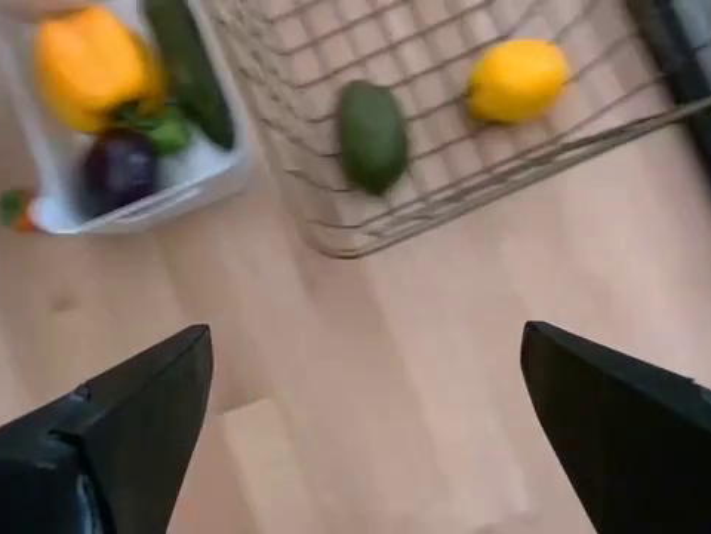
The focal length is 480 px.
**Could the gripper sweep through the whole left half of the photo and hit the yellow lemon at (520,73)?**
No

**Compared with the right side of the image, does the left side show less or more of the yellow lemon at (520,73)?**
Less

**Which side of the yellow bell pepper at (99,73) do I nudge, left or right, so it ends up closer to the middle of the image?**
Left

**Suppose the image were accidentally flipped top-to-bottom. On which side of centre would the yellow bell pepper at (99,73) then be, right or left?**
Left

